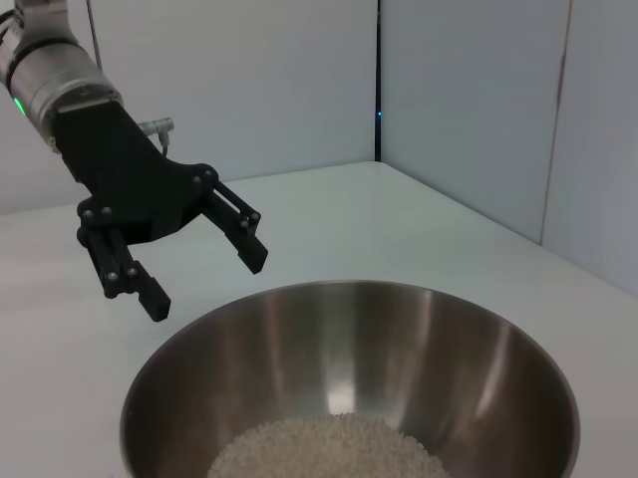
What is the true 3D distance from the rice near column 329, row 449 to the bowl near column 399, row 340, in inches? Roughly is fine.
3 inches
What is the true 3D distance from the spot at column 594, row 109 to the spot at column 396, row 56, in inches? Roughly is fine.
15 inches
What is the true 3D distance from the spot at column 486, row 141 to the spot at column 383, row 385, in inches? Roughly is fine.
16 inches
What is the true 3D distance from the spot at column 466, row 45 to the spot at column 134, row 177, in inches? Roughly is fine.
19 inches
